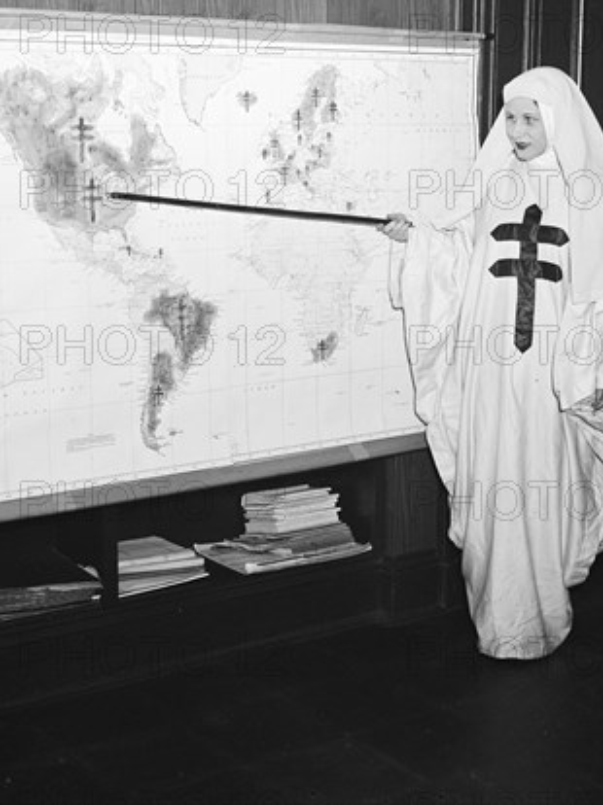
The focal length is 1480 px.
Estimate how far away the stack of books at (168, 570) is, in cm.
358.4
